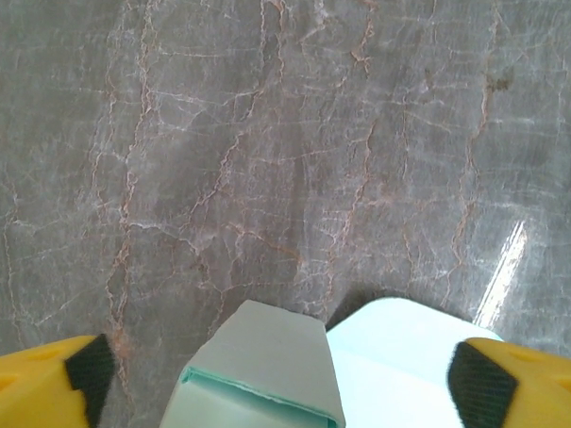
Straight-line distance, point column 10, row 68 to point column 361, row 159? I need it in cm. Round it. 19 centimeters.
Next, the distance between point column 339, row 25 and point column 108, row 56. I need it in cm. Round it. 12 centimeters.
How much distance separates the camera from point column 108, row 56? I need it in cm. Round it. 20 centimeters.
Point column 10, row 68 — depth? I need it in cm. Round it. 20 centimeters.
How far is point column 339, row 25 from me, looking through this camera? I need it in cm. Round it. 20 centimeters.
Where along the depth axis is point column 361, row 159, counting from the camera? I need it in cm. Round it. 19 centimeters.
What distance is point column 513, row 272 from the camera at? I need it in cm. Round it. 19 centimeters.
